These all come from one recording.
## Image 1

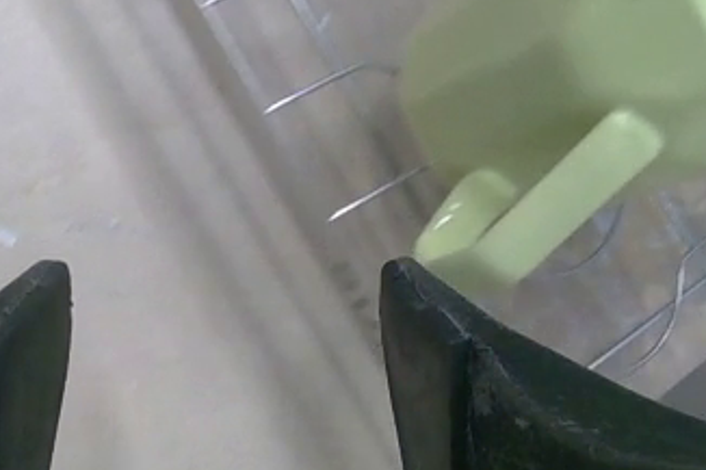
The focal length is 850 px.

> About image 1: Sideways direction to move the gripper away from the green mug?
left
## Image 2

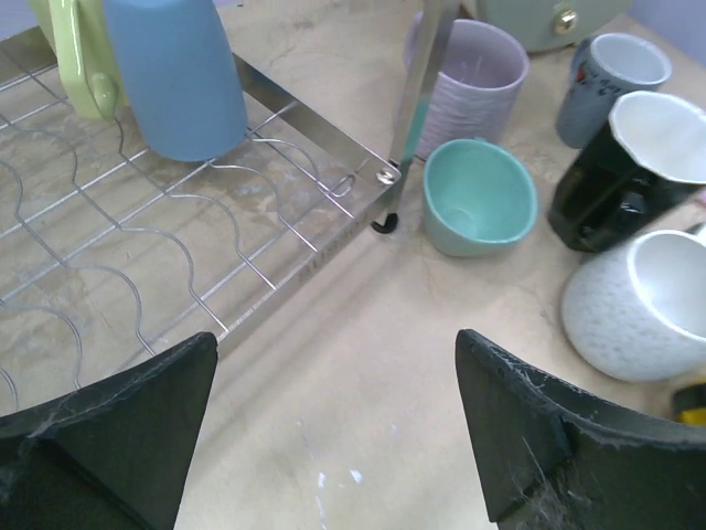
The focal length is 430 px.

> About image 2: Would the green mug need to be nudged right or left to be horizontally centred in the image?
right
